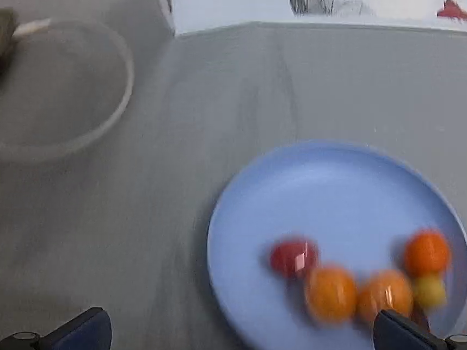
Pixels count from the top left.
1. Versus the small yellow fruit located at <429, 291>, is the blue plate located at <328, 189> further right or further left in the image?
Left
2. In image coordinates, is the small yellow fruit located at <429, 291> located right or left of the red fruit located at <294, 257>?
Right
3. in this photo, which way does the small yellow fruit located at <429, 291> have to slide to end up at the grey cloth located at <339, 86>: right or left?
Left
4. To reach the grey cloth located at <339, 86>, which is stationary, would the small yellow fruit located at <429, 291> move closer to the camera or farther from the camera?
Farther
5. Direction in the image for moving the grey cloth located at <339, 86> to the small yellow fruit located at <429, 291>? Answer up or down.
Down
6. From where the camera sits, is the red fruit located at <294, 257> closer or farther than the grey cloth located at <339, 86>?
Closer
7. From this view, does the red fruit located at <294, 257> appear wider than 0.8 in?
Yep
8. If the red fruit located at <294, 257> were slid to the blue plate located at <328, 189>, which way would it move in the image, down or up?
Up
